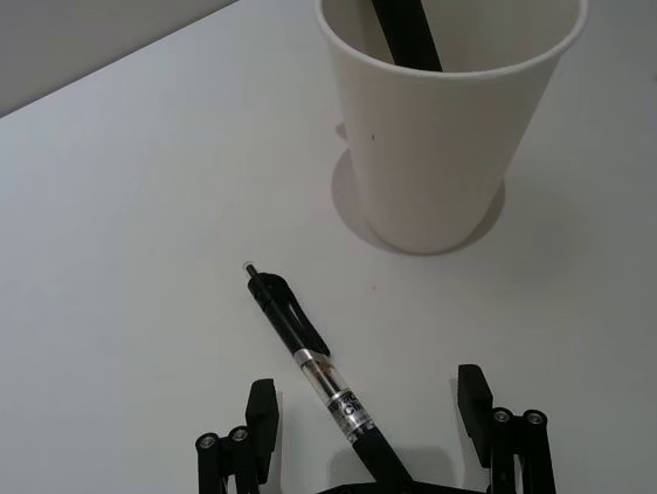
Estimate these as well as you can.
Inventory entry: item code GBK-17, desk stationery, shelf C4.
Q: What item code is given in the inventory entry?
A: GBK-17
Q: Not the pixel distance, the real one: how far is the point at x=68, y=32 from the pen at pixel x=311, y=363?
A: Measured in 3D, the distance from the point at x=68, y=32 to the pen at pixel x=311, y=363 is 271 millimeters.
Q: closer one? the pen at pixel x=311, y=363 / the point at x=511, y=196
A: Depth-wise, of the pen at pixel x=311, y=363 and the point at x=511, y=196, the nearer is the pen at pixel x=311, y=363.
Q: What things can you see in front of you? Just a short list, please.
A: A pen, a cup with a black object in it, a table and gripper fingers
Q: How far is the white table at pixel x=112, y=218 from where the picture was taken?
A: From the viewpoint of this photo, the white table at pixel x=112, y=218 is 246 millimeters away.
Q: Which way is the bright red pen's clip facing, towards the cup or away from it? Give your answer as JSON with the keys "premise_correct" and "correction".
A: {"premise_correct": false, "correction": "The pen lying on the table isn't bright red; it is black with a clear section."}
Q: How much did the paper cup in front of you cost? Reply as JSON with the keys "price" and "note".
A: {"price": null, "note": "The photo doesn't show what the cup cost, so I can't tell."}
